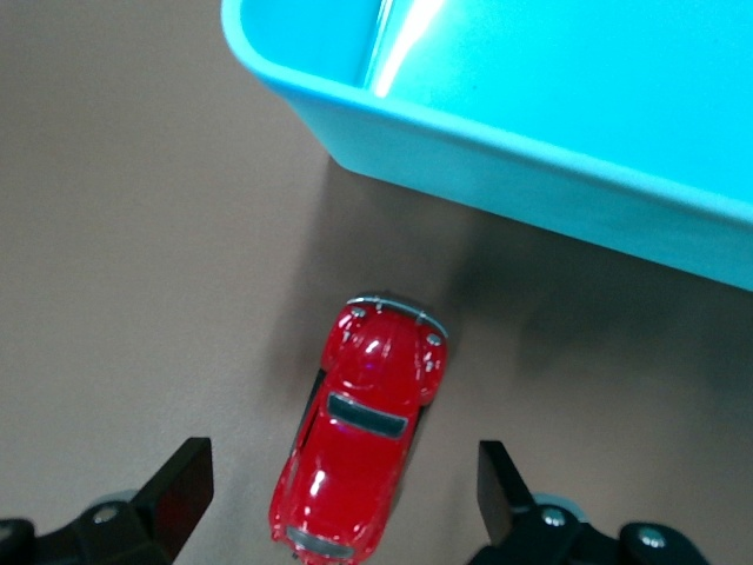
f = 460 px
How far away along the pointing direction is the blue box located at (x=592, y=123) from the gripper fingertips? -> 4.8 cm.
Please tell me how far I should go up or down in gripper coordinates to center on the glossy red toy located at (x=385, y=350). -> Up: 3.2 cm.
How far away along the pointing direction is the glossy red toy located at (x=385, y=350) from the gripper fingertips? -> 1.8 cm.
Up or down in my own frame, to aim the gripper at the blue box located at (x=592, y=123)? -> Up.
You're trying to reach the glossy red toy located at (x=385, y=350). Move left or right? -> Right.
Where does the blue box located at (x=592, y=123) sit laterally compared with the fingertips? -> Right: 10.5 cm.
